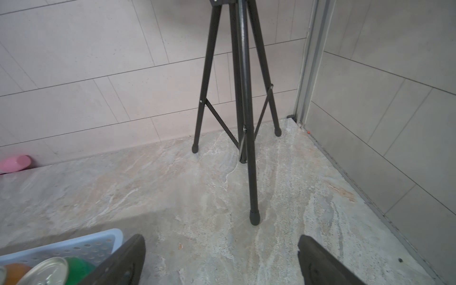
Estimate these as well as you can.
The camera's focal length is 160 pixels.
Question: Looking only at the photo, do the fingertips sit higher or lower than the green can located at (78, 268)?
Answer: higher

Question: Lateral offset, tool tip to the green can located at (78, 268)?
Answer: left: 6.2 in

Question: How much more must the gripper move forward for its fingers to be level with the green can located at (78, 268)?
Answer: ~1.6 in

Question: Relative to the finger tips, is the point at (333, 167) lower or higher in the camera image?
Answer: higher

